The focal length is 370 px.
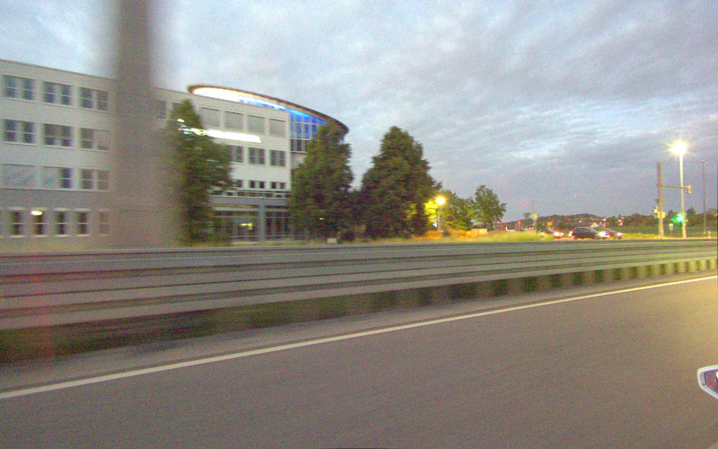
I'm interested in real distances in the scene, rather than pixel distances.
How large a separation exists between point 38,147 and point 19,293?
38.7 meters

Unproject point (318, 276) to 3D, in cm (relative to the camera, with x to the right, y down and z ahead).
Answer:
(-63, 68, 535)

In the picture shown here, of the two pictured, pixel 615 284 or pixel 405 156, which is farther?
pixel 405 156

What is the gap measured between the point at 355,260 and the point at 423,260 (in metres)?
1.38

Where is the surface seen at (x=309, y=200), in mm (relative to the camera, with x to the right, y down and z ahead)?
(-4897, -2389, 34362)

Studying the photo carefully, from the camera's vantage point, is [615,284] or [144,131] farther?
[615,284]

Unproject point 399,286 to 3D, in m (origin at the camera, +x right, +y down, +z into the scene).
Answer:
(0.63, 0.94, 6.06)

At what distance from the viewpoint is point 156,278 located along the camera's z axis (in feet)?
13.9

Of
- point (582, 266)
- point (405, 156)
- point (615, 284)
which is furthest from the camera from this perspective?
point (405, 156)

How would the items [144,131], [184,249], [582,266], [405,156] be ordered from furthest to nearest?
1. [405,156]
2. [582,266]
3. [144,131]
4. [184,249]

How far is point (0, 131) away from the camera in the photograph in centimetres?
3096

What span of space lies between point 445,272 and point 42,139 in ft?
132

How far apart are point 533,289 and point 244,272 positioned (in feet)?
23.2

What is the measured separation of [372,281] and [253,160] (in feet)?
132

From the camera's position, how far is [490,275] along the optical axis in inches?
287

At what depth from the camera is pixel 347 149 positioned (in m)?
37.9

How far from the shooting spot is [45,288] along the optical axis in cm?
373

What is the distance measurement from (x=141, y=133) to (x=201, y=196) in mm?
20464

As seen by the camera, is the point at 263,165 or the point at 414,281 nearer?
the point at 414,281

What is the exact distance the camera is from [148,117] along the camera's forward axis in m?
5.05

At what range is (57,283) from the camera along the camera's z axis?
3.80 m

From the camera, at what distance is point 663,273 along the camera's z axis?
12.3 meters

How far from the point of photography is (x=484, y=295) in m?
7.48
